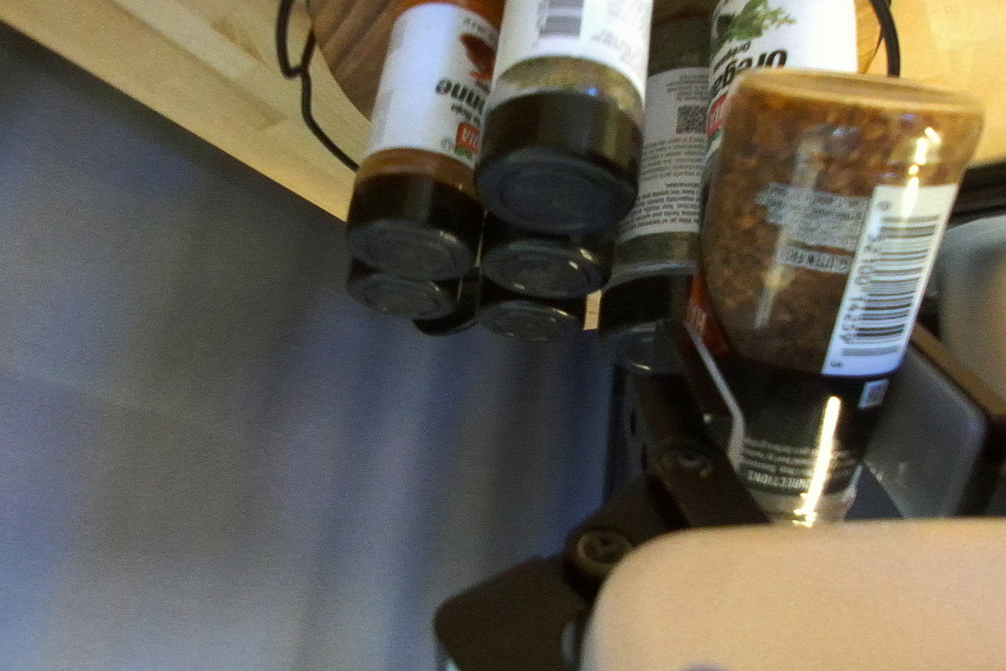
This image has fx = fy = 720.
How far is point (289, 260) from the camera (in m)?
0.659
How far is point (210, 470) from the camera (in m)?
0.591
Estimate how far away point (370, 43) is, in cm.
31.0
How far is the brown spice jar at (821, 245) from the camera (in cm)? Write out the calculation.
Actual size ≈ 4.9 cm
Opposite edges: (792, 368), (863, 75)
Apparent size = √((863 − 792)² + (368 − 75)²) = 301 px
Distance from the camera = focal length × actual size ÷ apparent size = 720 × 4.9 ÷ 301 = 11.7 cm
